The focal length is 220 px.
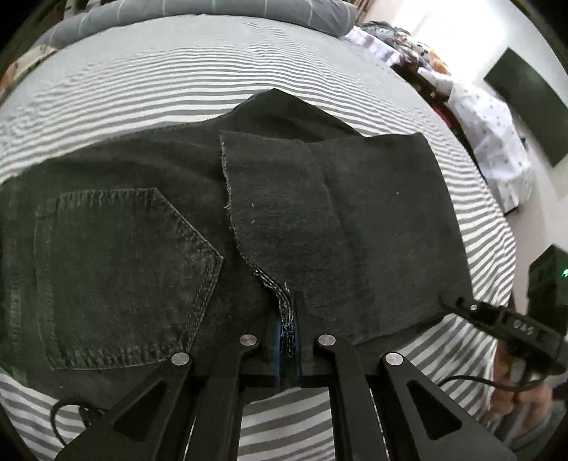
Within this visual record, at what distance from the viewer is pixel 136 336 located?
0.086 meters

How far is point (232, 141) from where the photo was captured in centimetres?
14.9

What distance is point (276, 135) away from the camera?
0.554ft

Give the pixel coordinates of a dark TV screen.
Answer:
(526, 102)

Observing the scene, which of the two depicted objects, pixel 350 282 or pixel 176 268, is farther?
pixel 350 282

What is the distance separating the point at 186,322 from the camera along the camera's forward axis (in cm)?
9.9

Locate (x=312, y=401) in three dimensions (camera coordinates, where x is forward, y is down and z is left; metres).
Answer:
(0.108, 0.101, -0.018)

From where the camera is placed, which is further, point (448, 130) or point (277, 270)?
point (448, 130)

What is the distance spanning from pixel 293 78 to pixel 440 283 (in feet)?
1.072

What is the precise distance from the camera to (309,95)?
24.4cm

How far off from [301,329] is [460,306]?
0.173 metres

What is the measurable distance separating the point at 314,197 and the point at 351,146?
0.277 feet

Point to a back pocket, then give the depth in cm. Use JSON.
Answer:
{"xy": [123, 269], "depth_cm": 9.5}

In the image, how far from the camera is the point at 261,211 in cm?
13.1

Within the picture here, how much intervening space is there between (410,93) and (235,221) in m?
0.752

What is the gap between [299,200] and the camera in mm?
143

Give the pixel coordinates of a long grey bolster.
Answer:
(214,6)

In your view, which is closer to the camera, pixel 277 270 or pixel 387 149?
pixel 277 270

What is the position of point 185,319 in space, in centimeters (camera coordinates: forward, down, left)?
(9.9, 4.1, 5.1)

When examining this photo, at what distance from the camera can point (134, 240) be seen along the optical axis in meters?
0.103
